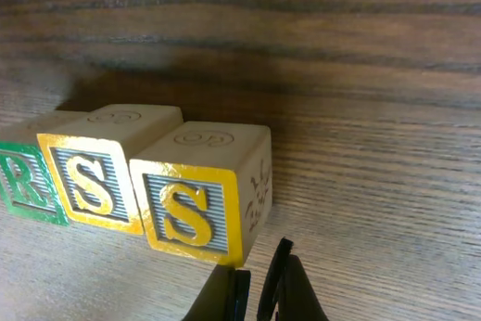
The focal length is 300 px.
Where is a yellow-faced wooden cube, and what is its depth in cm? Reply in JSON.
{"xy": [201, 173], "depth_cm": 7.3}
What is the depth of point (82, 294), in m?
0.187
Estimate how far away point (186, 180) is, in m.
0.076
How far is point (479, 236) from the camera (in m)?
0.087
